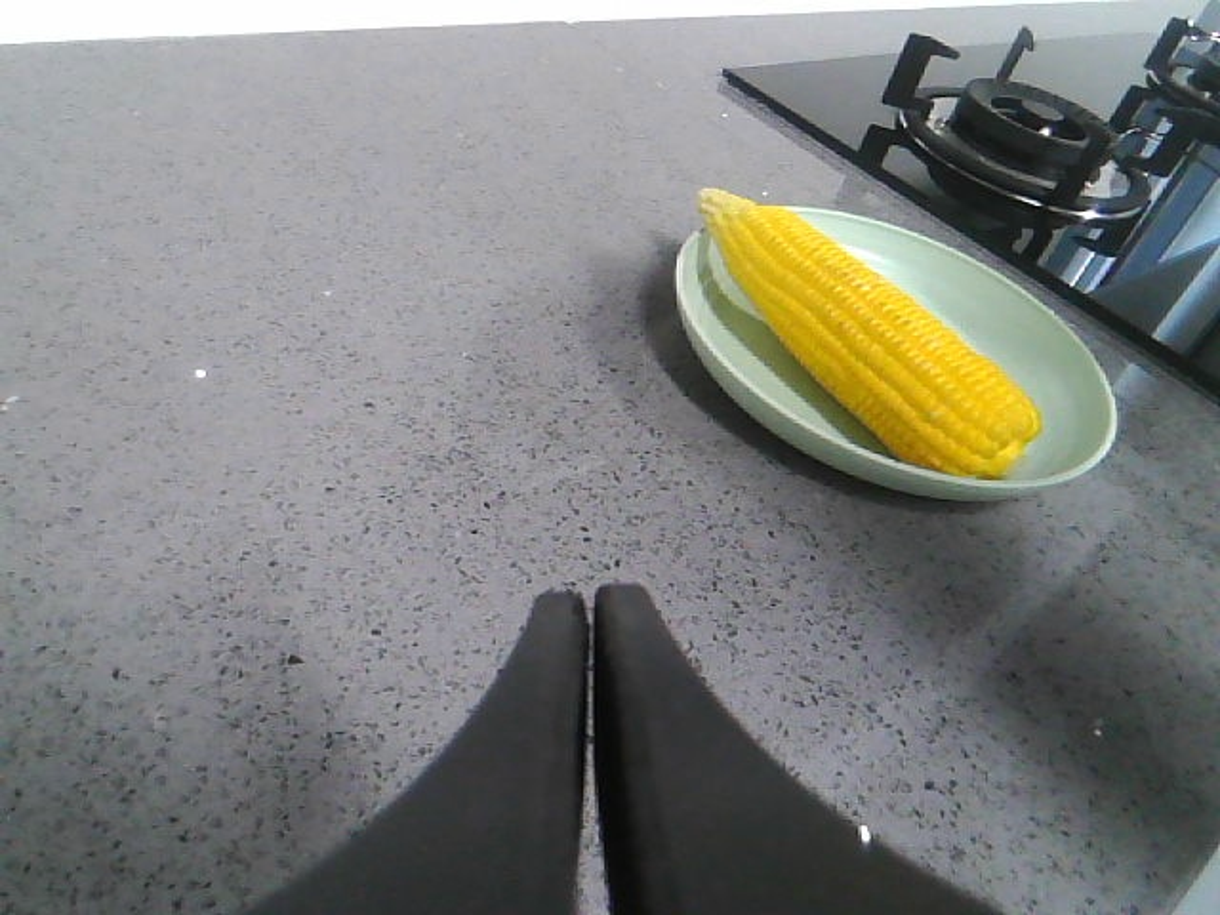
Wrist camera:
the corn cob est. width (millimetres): 48
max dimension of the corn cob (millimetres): 173
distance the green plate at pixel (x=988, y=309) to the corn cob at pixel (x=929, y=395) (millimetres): 146
